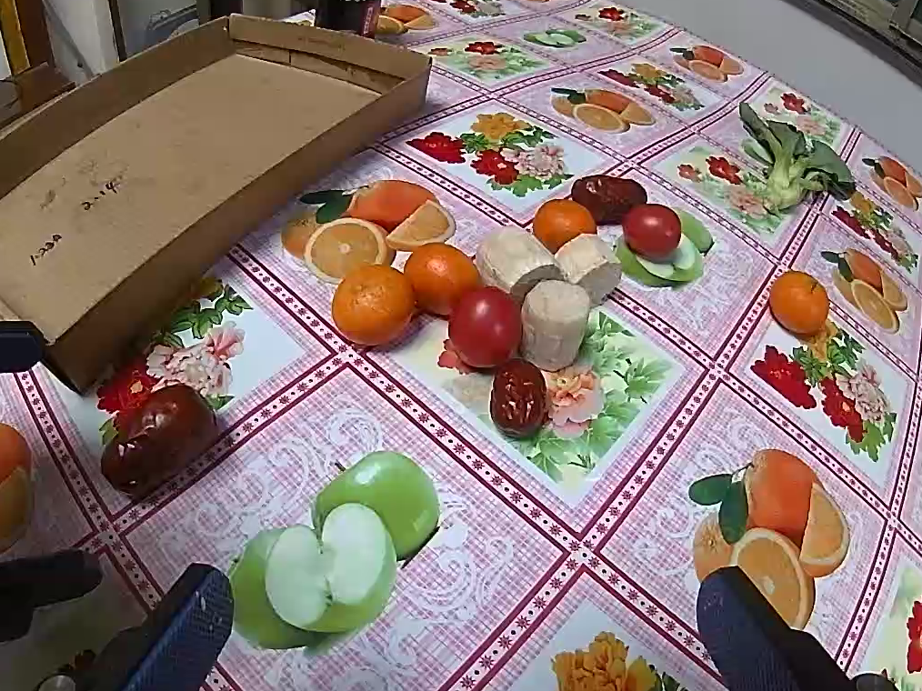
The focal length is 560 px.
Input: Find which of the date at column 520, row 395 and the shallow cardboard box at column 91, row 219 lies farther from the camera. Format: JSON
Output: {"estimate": "shallow cardboard box"}
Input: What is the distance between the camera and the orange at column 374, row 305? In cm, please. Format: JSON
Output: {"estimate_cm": 21.8}
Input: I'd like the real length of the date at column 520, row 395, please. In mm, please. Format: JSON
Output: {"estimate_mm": 31}
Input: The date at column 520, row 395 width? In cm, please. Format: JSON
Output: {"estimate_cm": 2.1}
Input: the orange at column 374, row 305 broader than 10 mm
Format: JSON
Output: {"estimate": true}
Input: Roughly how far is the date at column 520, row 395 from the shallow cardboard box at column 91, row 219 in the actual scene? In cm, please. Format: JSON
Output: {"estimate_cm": 25.7}
